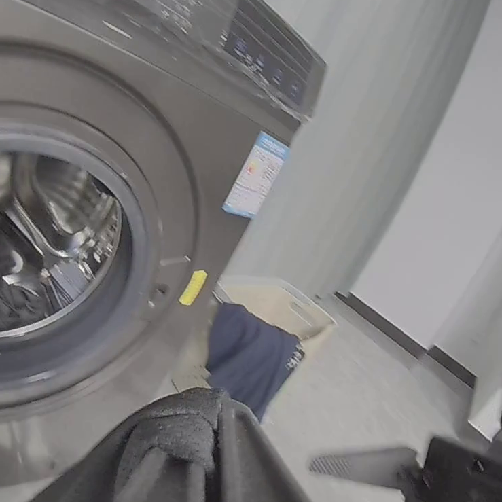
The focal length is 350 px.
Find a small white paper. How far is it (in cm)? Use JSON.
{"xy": [265, 159], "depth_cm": 45.3}
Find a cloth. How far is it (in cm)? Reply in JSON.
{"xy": [252, 354], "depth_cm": 72.7}
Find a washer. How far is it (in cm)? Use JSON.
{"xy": [30, 111], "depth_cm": 27.6}
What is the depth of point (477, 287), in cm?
202.8
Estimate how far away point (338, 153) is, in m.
1.537
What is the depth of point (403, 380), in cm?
166.7
